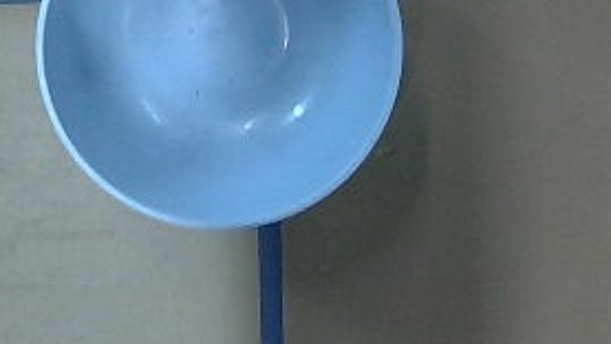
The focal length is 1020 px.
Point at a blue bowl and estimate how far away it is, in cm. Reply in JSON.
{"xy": [217, 47], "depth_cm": 43.1}
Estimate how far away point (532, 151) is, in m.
0.436
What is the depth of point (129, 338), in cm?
44.7
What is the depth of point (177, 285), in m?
0.445
